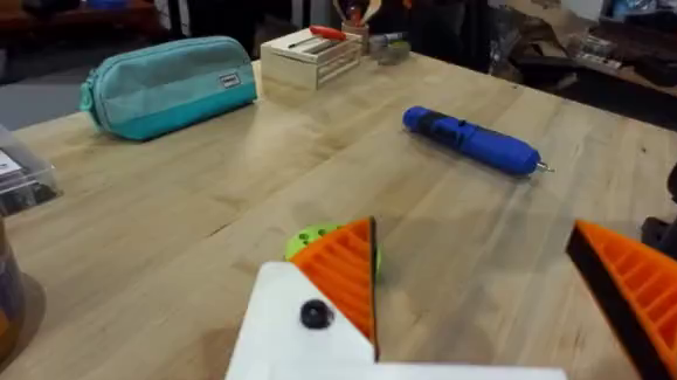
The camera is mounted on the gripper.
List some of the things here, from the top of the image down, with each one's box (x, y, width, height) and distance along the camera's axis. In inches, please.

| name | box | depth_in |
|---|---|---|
| wooden box | [261, 29, 100, 61] | 28.1 |
| teal pencil case | [81, 36, 175, 104] | 20.6 |
| blue electric screwdriver | [403, 106, 150, 69] | 22.4 |
| clear plastic box | [0, 125, 61, 91] | 15.7 |
| lime green ball | [284, 223, 97, 53] | 15.9 |

